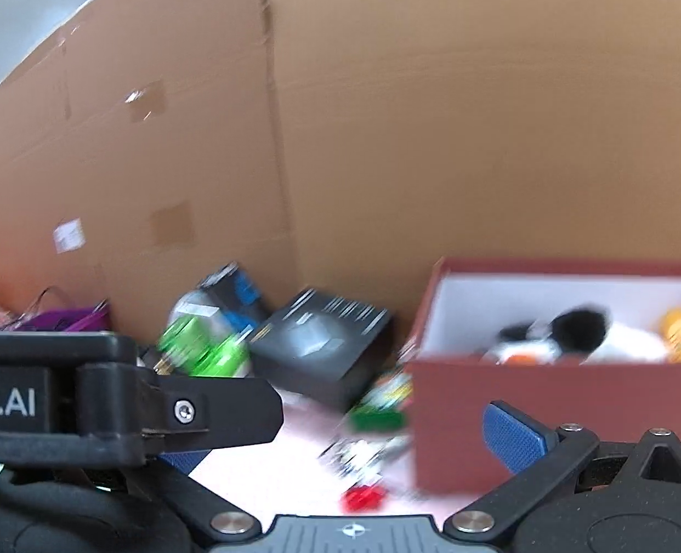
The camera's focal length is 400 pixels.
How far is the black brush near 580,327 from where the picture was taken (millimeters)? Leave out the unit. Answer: 270
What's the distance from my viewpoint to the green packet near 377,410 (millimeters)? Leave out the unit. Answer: 298
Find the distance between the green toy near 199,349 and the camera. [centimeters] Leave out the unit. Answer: 35
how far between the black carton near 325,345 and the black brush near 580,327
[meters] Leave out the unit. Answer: 0.20
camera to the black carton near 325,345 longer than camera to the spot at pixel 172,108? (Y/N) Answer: N
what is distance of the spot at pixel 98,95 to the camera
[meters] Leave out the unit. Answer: 0.45
